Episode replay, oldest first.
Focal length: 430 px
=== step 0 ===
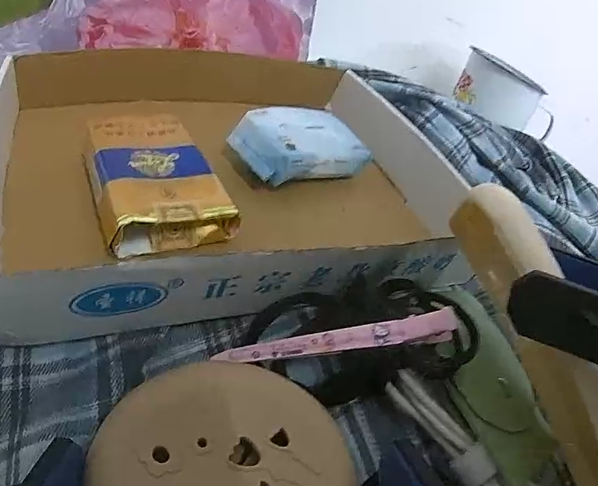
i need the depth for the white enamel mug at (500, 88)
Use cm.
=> 41.8
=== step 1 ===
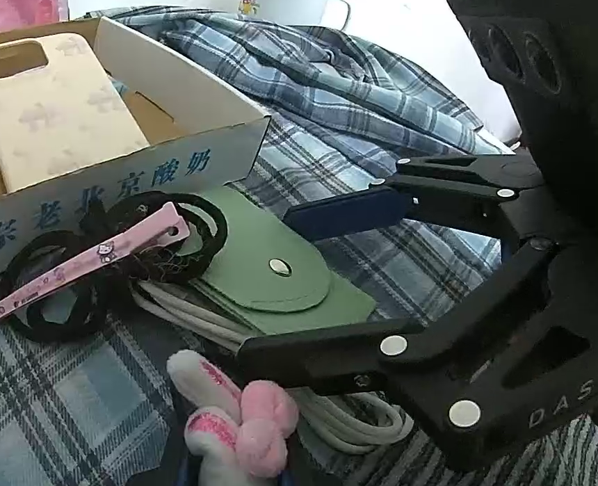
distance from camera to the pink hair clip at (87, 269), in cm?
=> 12.6
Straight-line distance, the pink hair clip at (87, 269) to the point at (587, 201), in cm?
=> 15.7
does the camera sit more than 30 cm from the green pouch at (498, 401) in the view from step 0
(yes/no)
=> no
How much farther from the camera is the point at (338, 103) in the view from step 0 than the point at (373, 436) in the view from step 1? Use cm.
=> 19.2
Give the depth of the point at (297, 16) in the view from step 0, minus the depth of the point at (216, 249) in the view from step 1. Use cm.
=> 18.5
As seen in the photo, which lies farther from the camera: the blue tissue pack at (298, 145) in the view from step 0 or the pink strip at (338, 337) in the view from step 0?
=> blue tissue pack
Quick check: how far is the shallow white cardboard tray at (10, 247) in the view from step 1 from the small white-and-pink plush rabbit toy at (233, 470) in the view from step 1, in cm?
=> 11.3
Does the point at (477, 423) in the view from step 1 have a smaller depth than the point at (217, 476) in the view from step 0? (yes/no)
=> yes
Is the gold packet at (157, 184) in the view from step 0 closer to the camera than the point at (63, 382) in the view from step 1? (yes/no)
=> no
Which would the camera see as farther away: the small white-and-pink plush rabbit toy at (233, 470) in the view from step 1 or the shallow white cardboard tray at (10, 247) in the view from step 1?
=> shallow white cardboard tray
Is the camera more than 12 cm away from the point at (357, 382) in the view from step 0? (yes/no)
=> yes
